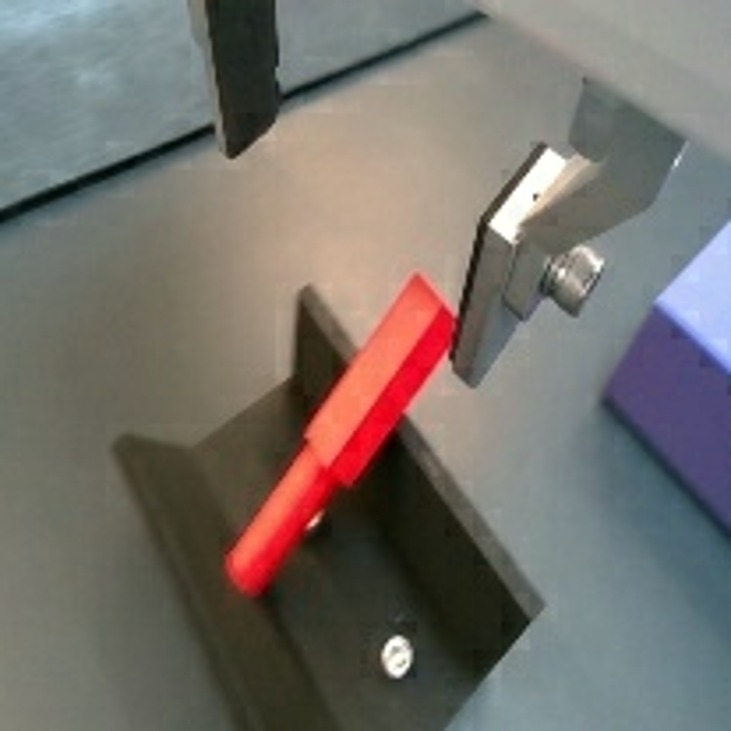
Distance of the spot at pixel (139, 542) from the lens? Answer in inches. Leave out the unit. 8.2
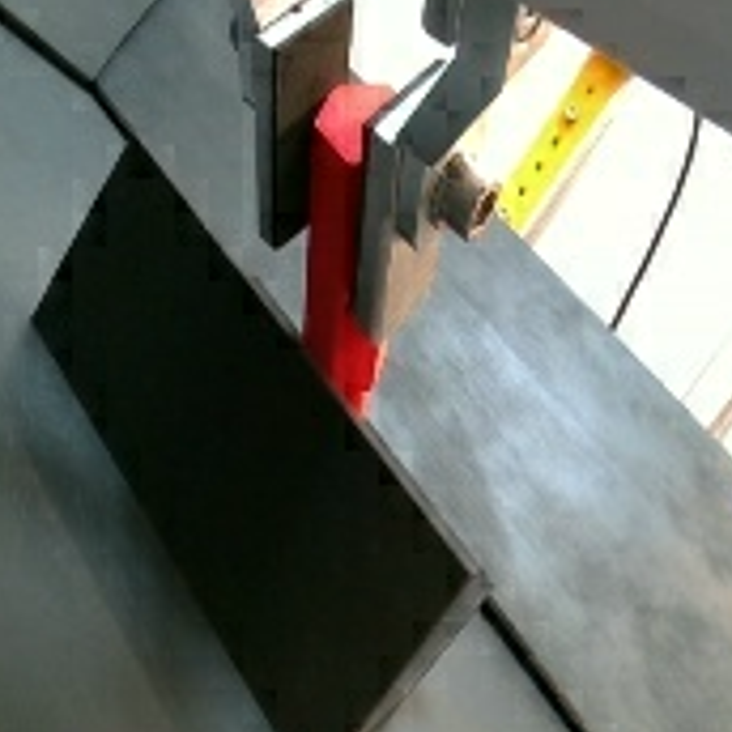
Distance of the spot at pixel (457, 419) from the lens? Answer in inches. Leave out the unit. 16.1
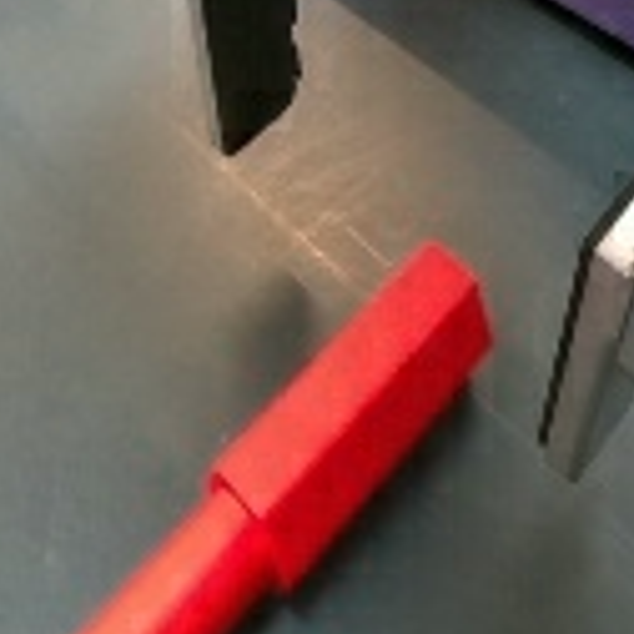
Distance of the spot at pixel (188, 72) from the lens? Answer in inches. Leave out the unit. 8.7
